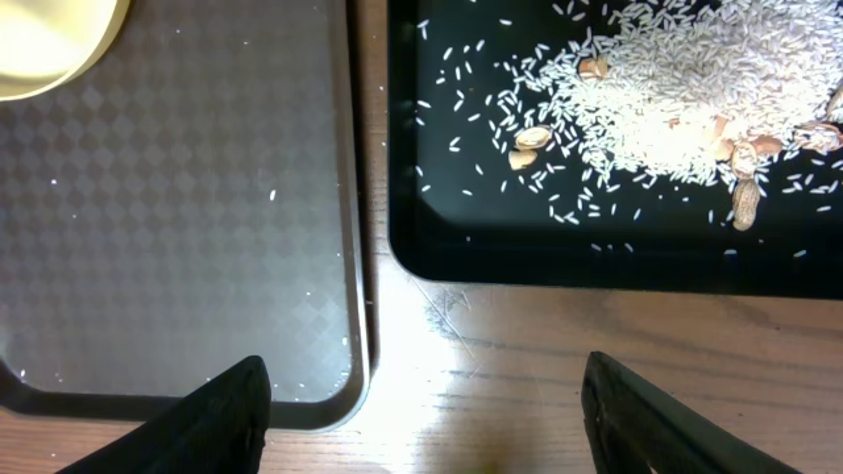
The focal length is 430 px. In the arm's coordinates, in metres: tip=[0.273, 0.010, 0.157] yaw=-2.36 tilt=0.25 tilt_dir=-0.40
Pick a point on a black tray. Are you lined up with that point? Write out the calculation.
Black tray: pixel (488, 237)
Spot straight below the gripper: (445, 238)
Error right in the picture ≈ 0.025 m
Error up in the picture ≈ 0.002 m
Picture right, in the arm's axes = (cos(yaw), sin(yaw)) = (cos(-2.36), sin(-2.36)) = (-0.710, -0.704)
Picture up, in the arm's axes = (-sin(yaw), cos(yaw)) = (0.704, -0.710)
Move = error right × picture right + error up × picture up = 0.025 × (-0.710, -0.704) + 0.002 × (0.704, -0.710) = (-0.016, -0.019) m
Target = tip + move = (0.273, 0.010) + (-0.016, -0.019) = (0.257, -0.009) m
Distance to move = √((-0.016)² + (-0.019)²) = 0.025 m
Lined up (within 0.02 m)? 0.025 ≥ 0.02, so no
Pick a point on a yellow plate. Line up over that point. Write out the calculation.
Yellow plate: pixel (57, 32)
Spot straight below the gripper: (445, 238)
Error right in the picture ≈ -0.232 m
Error up in the picture ≈ 0.121 m
Picture right, in the arm's axes = (cos(yaw), sin(yaw)) = (cos(-2.36), sin(-2.36)) = (-0.710, -0.704)
Picture up, in the arm's axes = (-sin(yaw), cos(yaw)) = (0.704, -0.710)
Move = error right × picture right + error up × picture up = -0.232 × (-0.710, -0.704) + 0.121 × (0.704, -0.710) = (0.250, 0.077) m
Target = tip + move = (0.273, 0.010) + (0.250, 0.077) = (0.523, 0.087) m
Distance to move = √(0.250² + 0.077²) = 0.262 m
Lined up before the move (within 0.02 m)? 0.262 ≥ 0.02, so no
